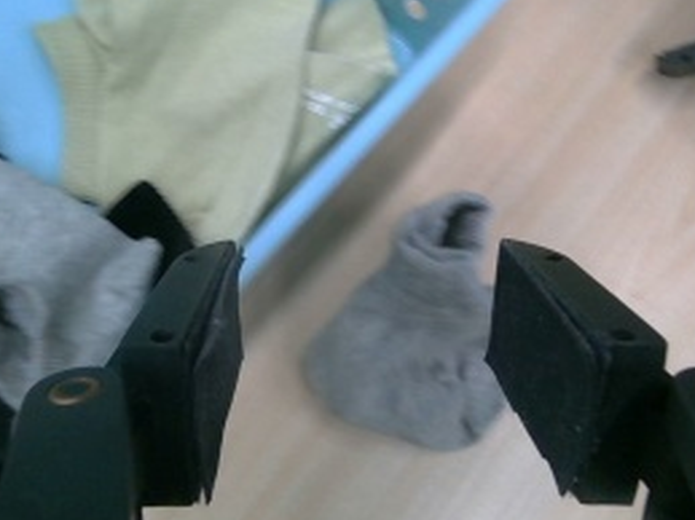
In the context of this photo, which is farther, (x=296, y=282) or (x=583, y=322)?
(x=296, y=282)

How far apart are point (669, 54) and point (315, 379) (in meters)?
0.204

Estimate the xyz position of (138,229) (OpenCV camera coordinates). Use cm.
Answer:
(-7.4, -1.1, 20.2)

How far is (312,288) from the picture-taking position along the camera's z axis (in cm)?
23.1

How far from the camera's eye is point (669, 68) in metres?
0.262

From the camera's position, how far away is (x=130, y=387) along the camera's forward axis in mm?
69

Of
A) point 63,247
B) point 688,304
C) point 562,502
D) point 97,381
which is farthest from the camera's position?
point 688,304

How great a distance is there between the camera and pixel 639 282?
10.34 inches

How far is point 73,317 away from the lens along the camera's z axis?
0.536ft

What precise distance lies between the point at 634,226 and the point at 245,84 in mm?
180

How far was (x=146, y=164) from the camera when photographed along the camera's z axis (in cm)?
21.2

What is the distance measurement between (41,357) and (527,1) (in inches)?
9.60

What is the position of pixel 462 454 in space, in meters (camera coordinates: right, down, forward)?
(0.046, 0.078, 0.238)

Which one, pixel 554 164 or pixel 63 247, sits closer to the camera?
pixel 63 247

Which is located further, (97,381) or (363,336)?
(363,336)

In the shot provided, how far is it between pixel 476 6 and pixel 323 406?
0.150 metres

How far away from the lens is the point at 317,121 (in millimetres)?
205

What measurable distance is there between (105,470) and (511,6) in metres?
0.264

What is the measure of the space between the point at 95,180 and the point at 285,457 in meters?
0.126

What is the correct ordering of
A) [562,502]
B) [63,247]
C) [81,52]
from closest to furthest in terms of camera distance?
[63,247]
[81,52]
[562,502]

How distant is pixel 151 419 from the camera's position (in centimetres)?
7.0

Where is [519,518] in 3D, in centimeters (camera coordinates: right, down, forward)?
(6.9, 10.4, 24.1)

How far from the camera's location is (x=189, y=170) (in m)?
0.215
